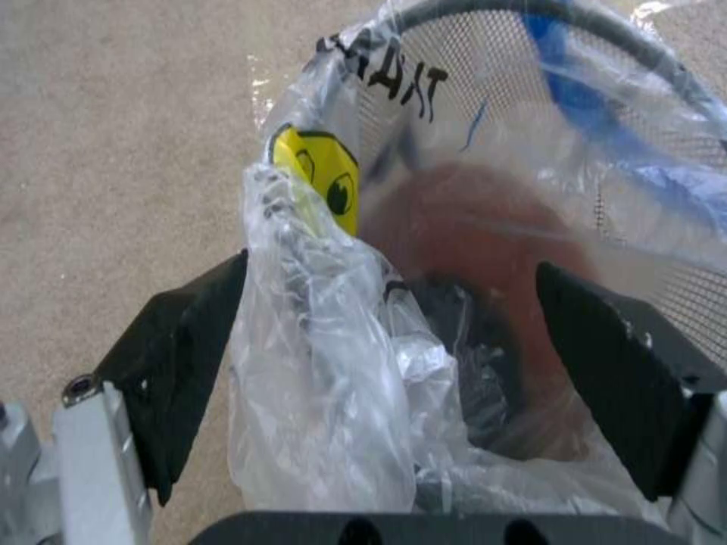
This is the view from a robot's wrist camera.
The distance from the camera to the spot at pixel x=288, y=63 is 557 millimeters.
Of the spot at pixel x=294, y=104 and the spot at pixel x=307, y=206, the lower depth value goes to the spot at pixel x=307, y=206.
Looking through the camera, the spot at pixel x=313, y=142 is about 174 millimeters away.
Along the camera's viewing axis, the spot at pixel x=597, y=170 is 223 millimeters out.
